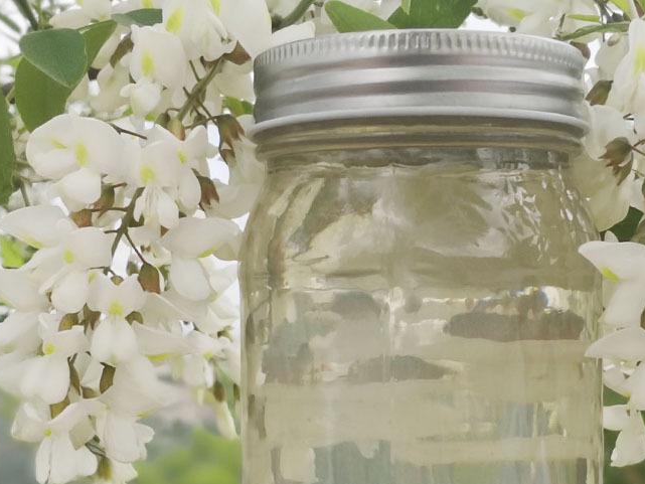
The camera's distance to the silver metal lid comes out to 33.8 cm.
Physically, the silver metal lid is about 6.8 cm in length.
